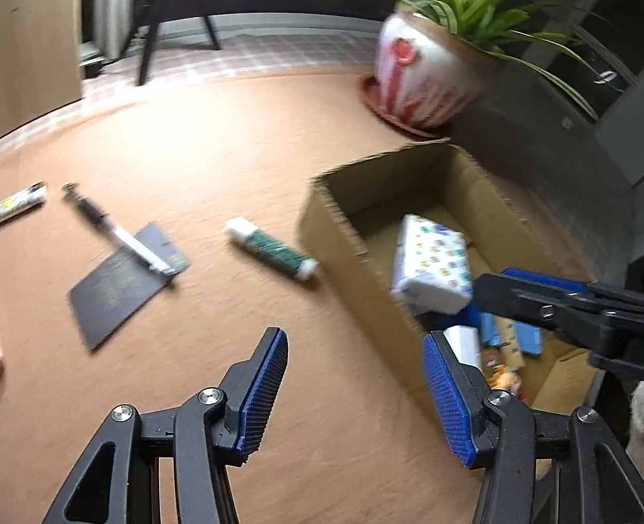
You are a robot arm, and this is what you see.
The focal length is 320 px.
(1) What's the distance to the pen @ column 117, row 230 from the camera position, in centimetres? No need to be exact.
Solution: Close to 21 centimeters.
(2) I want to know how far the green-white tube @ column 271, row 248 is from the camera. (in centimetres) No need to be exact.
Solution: It's about 23 centimeters away.
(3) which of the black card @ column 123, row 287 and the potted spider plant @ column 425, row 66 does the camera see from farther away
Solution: The potted spider plant, I'd say.
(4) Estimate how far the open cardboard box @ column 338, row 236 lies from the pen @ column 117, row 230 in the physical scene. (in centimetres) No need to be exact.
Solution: I get 17 centimeters.
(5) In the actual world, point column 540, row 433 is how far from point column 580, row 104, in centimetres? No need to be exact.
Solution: Best guess: 28 centimeters.
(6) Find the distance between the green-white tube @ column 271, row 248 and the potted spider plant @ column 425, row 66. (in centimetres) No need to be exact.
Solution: I get 25 centimeters.
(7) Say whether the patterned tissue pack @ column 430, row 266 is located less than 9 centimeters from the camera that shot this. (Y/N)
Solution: N
